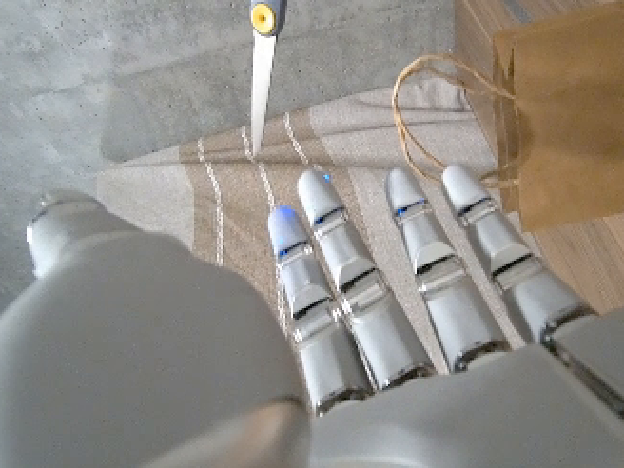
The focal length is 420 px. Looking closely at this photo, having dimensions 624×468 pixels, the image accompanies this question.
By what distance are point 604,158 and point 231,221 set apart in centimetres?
68.6

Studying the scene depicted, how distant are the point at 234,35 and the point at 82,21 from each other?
0.29 m

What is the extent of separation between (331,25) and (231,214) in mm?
424

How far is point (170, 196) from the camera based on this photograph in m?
0.96

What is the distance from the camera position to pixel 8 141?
3.588 ft

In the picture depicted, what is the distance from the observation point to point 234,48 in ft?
3.15

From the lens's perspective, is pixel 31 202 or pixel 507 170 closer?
pixel 507 170

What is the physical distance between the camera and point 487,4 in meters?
0.70

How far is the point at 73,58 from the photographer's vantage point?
3.188 ft

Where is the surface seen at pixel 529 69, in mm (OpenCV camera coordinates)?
(130, -89, 245)

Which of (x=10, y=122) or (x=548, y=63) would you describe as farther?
(x=10, y=122)

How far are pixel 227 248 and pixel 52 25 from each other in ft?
1.79

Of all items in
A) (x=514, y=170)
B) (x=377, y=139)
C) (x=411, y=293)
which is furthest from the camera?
(x=377, y=139)

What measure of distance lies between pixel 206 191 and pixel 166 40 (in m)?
0.29

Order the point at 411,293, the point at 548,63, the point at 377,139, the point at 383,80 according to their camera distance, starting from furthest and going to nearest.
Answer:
the point at 383,80 → the point at 377,139 → the point at 411,293 → the point at 548,63

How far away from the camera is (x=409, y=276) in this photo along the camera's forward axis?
0.65 m

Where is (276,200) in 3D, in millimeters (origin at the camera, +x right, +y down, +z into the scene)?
(-64, -57, 855)

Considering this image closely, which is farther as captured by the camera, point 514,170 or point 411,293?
point 411,293

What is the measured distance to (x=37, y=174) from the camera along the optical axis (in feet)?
3.79

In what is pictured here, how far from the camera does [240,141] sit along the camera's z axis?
1024mm

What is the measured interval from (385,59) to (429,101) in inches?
5.37

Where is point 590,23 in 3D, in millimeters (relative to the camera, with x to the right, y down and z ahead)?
(160, -110, 234)

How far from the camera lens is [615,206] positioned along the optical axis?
10.59 inches
